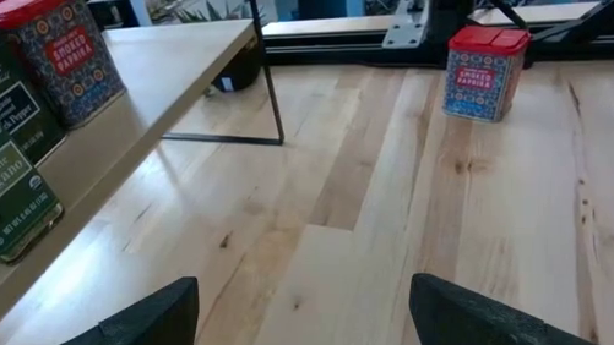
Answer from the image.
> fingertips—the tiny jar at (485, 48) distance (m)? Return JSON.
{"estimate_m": 0.399}
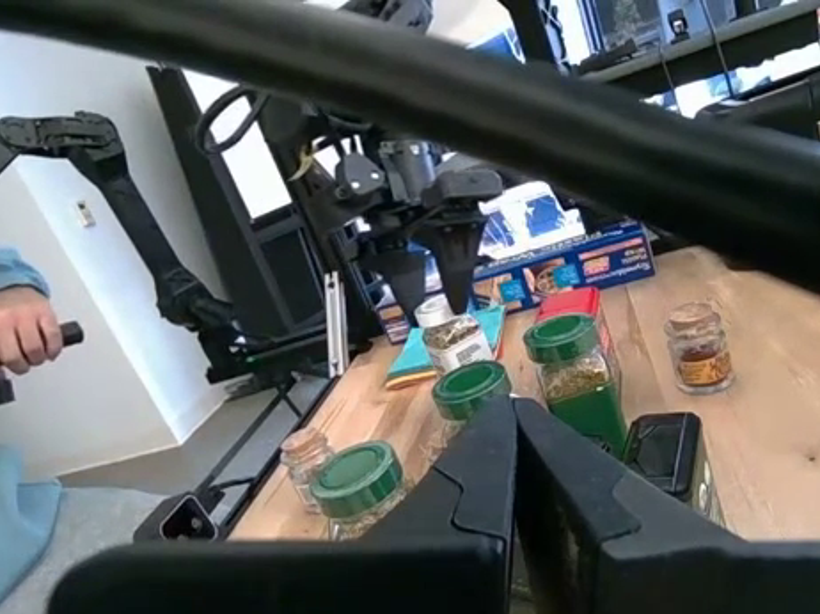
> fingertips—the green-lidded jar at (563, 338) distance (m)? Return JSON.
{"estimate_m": 0.231}
